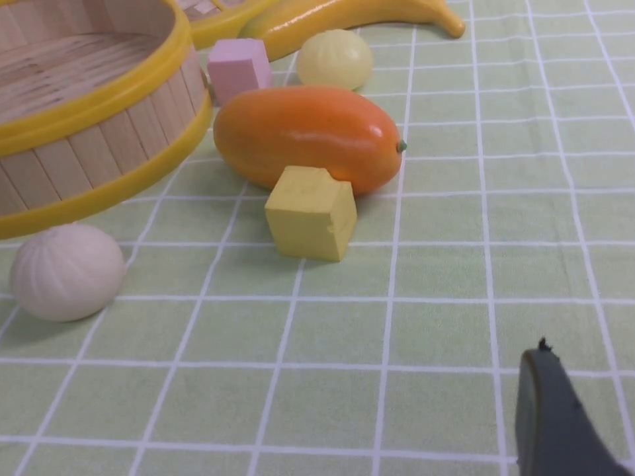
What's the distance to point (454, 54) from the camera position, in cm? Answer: Close to 47 cm.
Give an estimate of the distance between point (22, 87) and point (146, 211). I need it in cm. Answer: 15 cm
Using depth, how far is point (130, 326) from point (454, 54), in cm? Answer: Around 32 cm.
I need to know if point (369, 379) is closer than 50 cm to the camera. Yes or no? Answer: yes
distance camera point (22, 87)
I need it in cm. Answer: Looks like 45 cm.
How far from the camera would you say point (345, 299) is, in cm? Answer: Roughly 30 cm.
